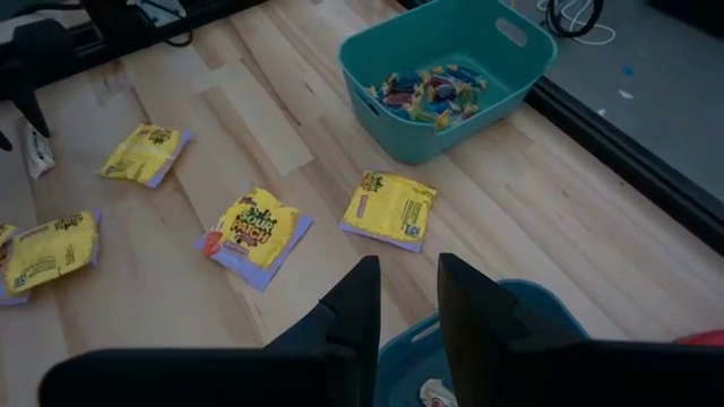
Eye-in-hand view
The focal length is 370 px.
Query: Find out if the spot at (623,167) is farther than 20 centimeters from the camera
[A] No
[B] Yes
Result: [B]
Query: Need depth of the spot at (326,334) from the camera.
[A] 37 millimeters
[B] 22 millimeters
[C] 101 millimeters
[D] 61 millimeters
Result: [D]
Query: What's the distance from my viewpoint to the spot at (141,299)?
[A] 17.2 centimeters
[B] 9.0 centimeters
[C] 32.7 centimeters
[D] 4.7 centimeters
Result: [C]
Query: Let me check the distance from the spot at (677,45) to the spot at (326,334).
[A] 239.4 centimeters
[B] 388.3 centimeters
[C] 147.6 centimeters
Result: [A]
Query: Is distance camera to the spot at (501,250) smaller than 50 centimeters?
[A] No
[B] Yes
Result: [B]
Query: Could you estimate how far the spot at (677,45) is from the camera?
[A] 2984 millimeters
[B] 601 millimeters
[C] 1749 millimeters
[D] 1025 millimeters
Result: [C]
